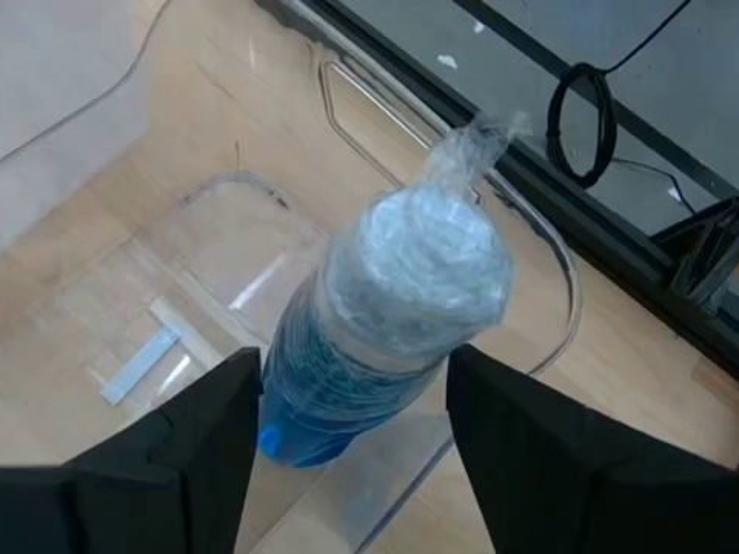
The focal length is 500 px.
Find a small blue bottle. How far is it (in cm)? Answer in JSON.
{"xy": [399, 308], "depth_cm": 8.5}
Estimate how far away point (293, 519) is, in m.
0.218
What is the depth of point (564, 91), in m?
1.313
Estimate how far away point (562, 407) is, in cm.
7.4
